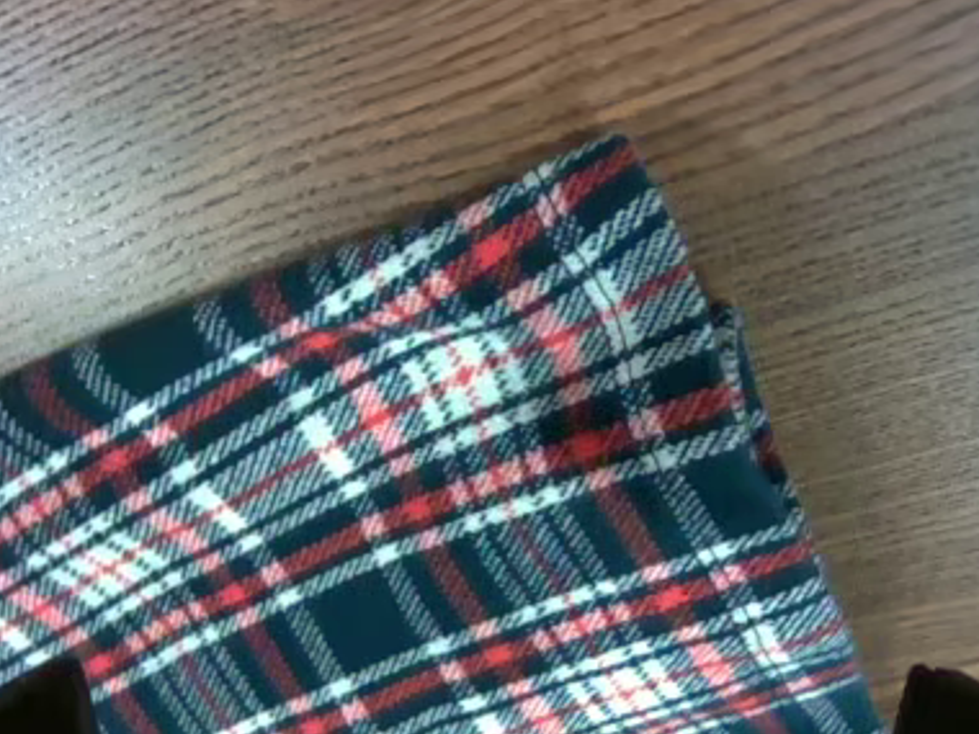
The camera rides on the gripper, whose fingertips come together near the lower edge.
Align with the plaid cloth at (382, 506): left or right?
left

